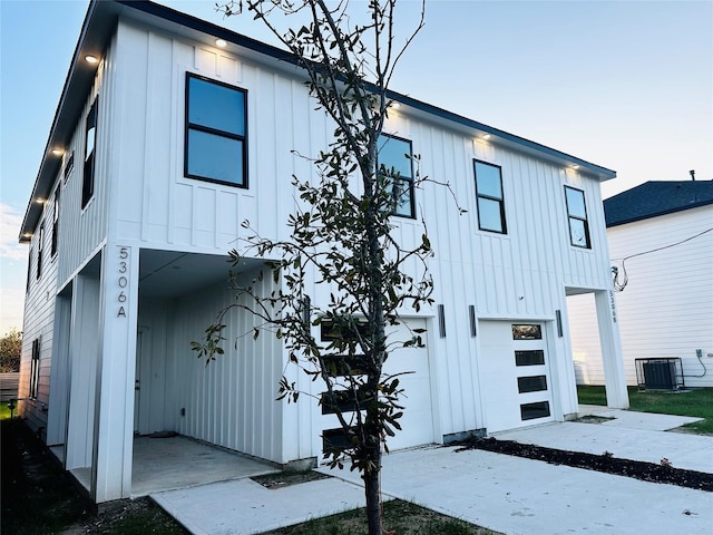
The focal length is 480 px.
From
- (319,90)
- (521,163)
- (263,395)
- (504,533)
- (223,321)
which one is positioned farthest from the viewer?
(521,163)

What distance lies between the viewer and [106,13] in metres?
5.32

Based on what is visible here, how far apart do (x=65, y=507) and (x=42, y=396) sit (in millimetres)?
5511

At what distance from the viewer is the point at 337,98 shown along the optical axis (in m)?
2.67

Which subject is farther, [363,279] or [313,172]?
[313,172]

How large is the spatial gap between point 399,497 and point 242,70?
17.8ft

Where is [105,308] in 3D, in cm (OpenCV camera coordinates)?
(-254, 41, 483)

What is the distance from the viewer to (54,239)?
9.66 metres

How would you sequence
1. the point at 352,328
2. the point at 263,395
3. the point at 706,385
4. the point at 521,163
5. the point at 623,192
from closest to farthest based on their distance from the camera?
the point at 352,328, the point at 263,395, the point at 521,163, the point at 706,385, the point at 623,192

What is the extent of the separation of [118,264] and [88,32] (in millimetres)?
2865

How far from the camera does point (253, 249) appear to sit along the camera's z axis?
19.0 feet

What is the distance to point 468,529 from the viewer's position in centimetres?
363

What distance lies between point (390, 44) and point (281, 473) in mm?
4812

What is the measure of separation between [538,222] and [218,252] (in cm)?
661

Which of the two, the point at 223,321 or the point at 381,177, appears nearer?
the point at 381,177

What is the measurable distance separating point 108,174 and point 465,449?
18.9 feet

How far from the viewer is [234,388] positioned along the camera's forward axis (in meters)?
6.93

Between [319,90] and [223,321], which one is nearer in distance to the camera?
[319,90]

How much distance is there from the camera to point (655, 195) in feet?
51.4

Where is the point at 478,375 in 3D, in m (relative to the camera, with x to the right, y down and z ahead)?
(2.01, 1.77, 7.86)

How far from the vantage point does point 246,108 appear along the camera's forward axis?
20.4 ft

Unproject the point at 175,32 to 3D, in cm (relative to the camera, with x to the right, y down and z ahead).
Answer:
(-217, -282, 573)

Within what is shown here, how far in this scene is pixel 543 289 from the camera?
9305mm
